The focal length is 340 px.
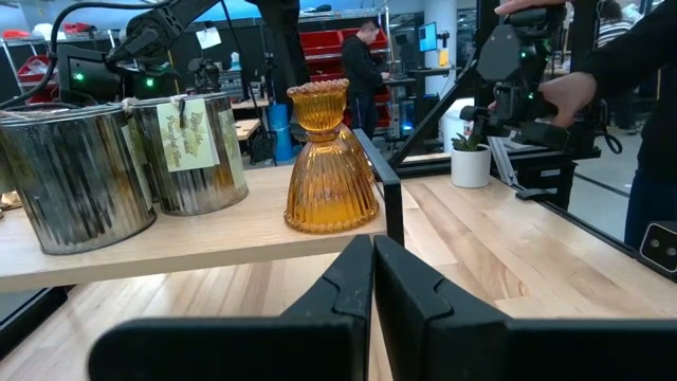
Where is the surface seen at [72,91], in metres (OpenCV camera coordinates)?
(-0.356, -0.135, 0.448)

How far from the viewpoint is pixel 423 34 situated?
3.372m

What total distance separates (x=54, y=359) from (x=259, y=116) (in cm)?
297.5

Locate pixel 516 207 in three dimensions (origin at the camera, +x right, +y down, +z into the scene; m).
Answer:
(0.298, 0.024, 0.579)

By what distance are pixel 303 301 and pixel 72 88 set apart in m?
0.547

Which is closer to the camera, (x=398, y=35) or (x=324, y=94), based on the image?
(x=324, y=94)

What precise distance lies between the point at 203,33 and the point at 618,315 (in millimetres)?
3554

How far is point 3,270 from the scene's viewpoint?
218mm

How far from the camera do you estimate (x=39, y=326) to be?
1.369 ft

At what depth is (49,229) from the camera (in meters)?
0.224

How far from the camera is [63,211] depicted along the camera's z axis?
22.0 cm

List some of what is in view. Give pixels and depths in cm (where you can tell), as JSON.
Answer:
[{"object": "person", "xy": [642, 61]}, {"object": "small potted plant", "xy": [469, 159], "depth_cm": 67.1}]

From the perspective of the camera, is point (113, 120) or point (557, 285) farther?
point (557, 285)

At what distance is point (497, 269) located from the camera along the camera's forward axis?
1.370 feet

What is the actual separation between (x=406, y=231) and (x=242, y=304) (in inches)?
10.39

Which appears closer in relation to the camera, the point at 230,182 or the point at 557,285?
the point at 230,182

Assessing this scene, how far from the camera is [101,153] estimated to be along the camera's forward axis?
0.739 feet

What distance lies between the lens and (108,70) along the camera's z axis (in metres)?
0.478
